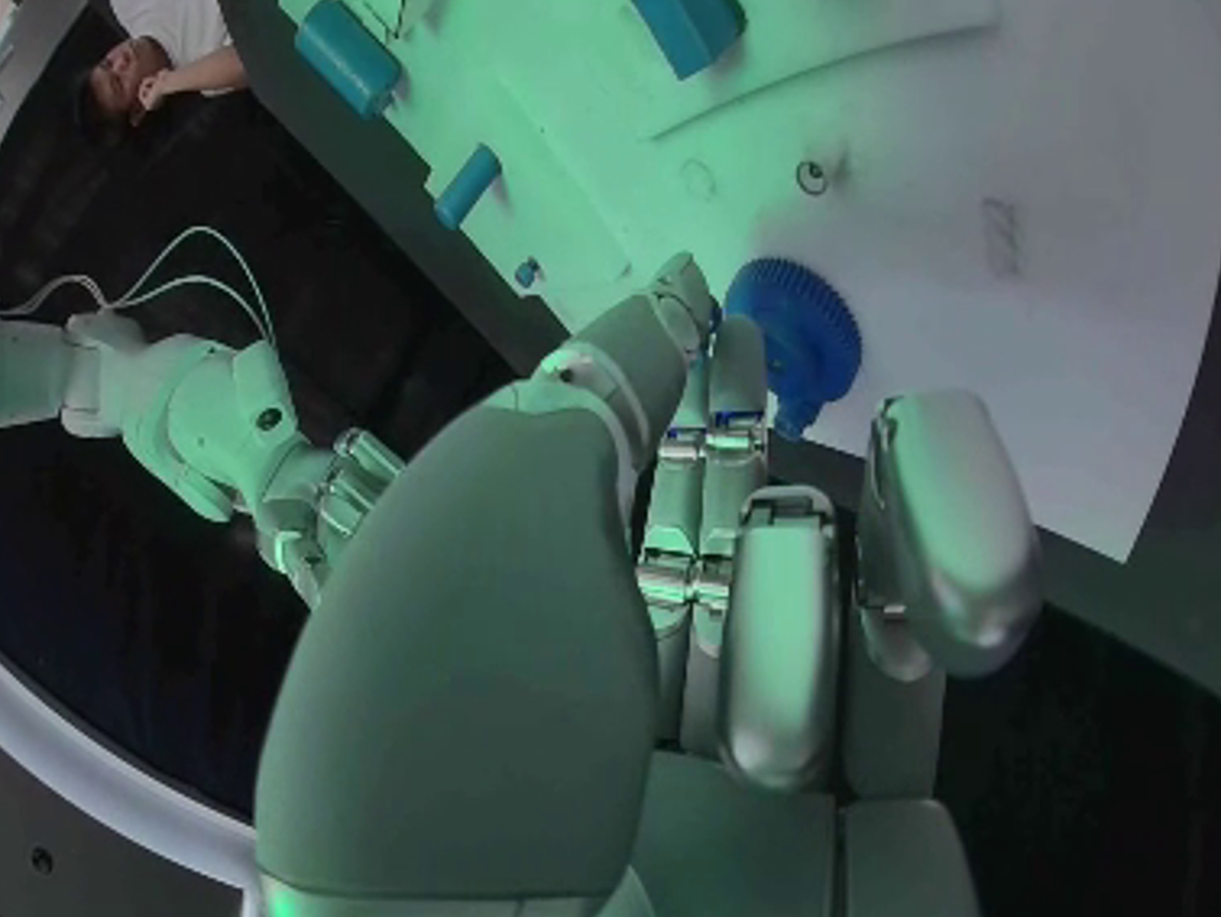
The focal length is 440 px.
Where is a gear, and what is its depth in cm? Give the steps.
Location: (791, 338)
Edges: (766, 258), (829, 404)
Span in pixels = √((829 − 766)² + (404 − 258)²) = 159 px
True span ≈ 5.3 cm
Depth = focal length × true span ÷ span in pixels = 440 × 5.3 ÷ 159 = 14.7 cm
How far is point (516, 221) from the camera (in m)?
0.245
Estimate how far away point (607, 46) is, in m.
0.111
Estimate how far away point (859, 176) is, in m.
0.098
